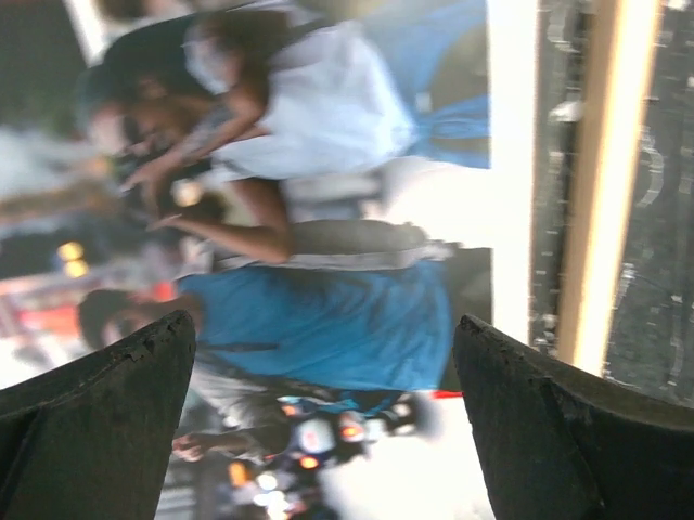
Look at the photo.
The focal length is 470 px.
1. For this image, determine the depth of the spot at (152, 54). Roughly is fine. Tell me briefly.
About 18 centimeters from the camera.
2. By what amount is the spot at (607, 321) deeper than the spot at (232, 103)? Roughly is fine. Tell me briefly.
I'd say 6 centimeters.
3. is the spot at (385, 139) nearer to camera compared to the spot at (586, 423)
nope
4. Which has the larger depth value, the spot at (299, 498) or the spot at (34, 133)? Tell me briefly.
The farther one is the spot at (299, 498).
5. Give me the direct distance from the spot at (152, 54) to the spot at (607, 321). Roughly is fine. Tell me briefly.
Straight line: 26 centimeters.
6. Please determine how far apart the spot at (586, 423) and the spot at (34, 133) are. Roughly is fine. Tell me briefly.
Close to 22 centimeters.
